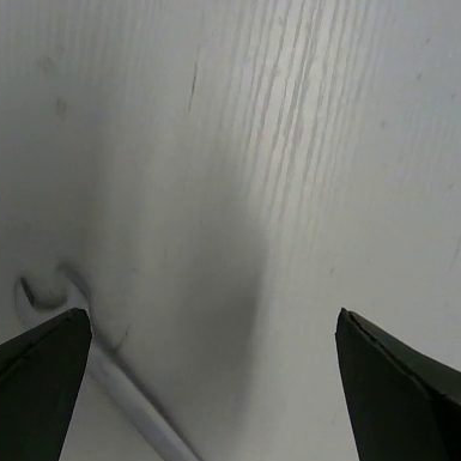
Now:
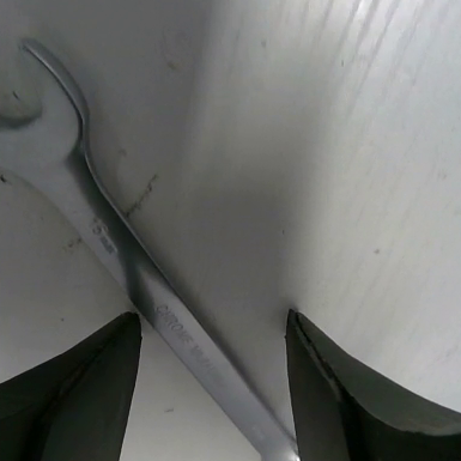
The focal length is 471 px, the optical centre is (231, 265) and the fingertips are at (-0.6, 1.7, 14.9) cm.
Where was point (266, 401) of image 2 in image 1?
out of view
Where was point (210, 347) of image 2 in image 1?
[175, 438]
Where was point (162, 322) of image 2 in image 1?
[140, 422]
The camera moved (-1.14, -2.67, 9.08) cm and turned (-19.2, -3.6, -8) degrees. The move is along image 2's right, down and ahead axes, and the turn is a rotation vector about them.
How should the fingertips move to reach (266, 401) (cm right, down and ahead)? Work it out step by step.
Same point in image 1: out of view, so can't triangulate
Estimated depth ≈ 17.2 cm
Right of the camera = (x − centre x) × depth ÷ focal length = (266 − 231) × 17.2 ÷ 471 = 1.3 cm
Down from the camera = (y − centre y) × depth ÷ focal length = (401 − 265) × 17.2 ÷ 471 = 5.0 cm
Offset = (right, down, depth) − fingertips = (1.3, 5.0, 17.2) − (-0.6, 1.7, 14.9) = (1.9, 3.3, 2.3) cm
Between the fingers? no
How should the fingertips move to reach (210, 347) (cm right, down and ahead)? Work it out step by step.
Same point in image 1: (175, 438)
Lens distortion: small
Corrected for the turn = (175, 438) rotated by (19.2, 3.6, 8) degrees = (196, 266)
Parallax in y = 266 − 347 = -81 px
Pixels from centre = 266 − 265 = 1 px
Depth = (focal length × move down − pixels from centre × move ahead) ÷ parallax = (471 × (-2.67) − 1 × 9.08) ÷ (-81) = (-1257.57 − 9.08) ÷ (-81) = -1266.65 ÷ (-81) = 15.6 cm
Right of the camera = (x − centre x) × depth ÷ focal length = (210 − 231) × 15.6 ÷ 471 = -0.7 cm
Down from the camera = (y − centre y) × depth ÷ focal length = (347 − 265) × 15.6 ÷ 471 = 2.7 cm
Offset = (right, down, depth) − fingertips = (-0.7, 2.7, 15.6) − (-0.6, 1.7, 14.9) = (-0.1, 1.0, 0.7) cm
Between the fingers? maybe
